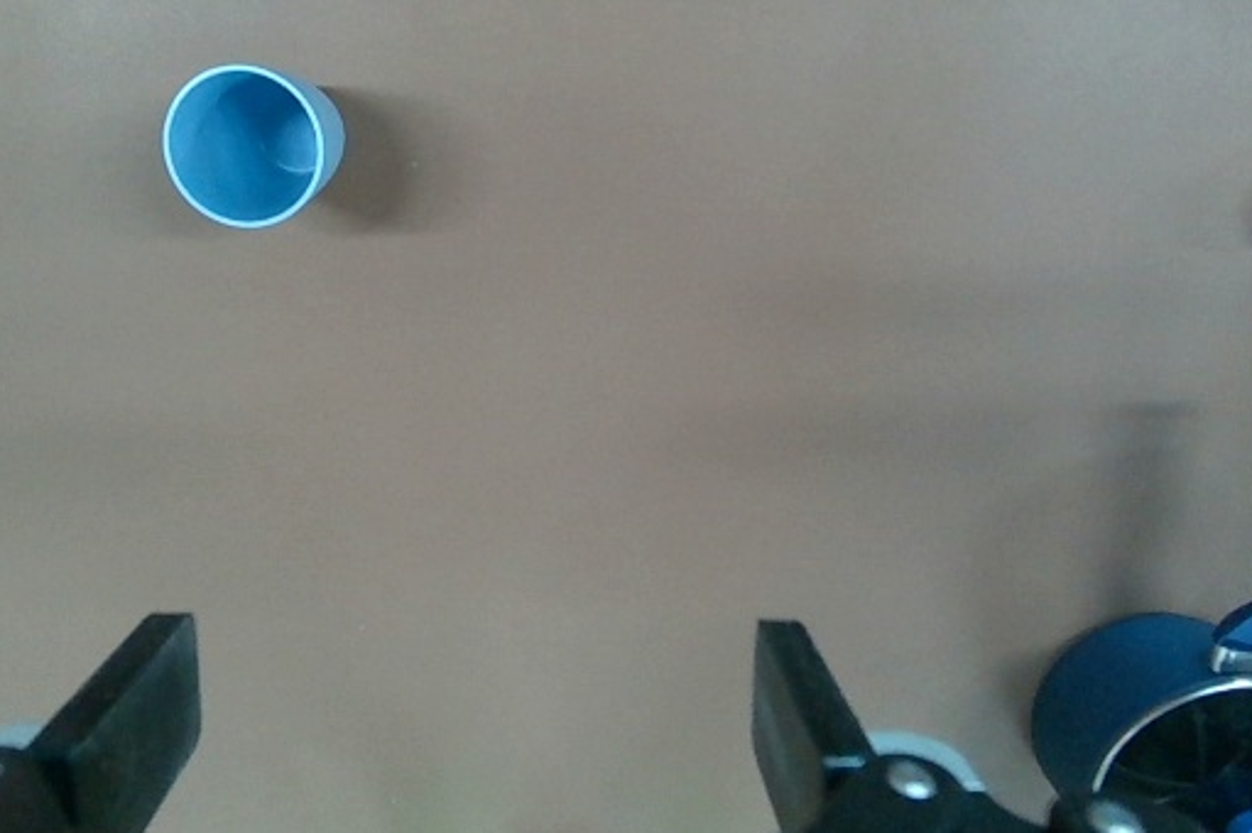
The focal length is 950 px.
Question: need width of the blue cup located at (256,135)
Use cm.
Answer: 8.3 cm

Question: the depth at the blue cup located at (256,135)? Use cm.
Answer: 55.0 cm

